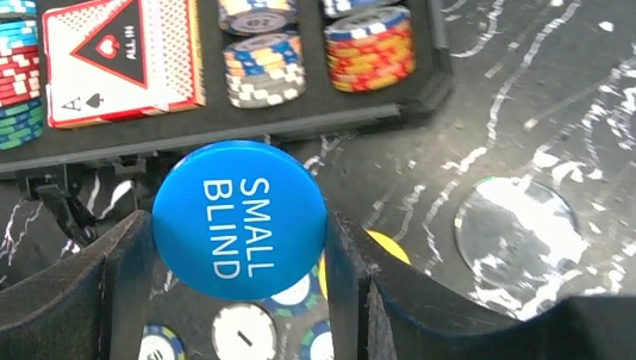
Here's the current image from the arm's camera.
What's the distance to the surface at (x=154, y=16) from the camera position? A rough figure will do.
25 cm.

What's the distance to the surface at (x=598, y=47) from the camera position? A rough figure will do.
27 cm.

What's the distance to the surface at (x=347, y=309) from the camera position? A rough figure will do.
12 cm.

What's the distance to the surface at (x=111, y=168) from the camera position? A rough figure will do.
33 cm.

